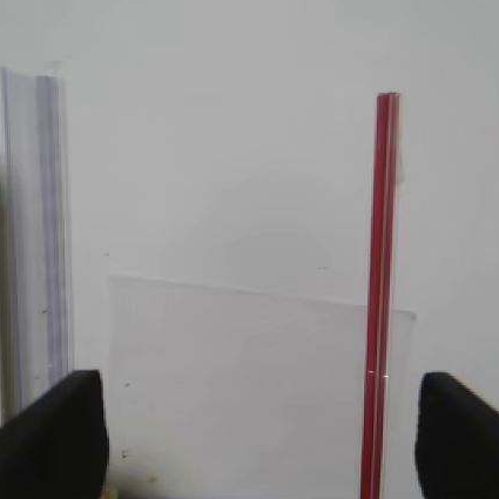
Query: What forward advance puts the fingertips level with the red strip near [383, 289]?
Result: Approx. 165 millimetres
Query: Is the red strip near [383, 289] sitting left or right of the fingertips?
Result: Right
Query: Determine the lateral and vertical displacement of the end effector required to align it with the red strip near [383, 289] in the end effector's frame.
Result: 62 millimetres right / 47 millimetres down
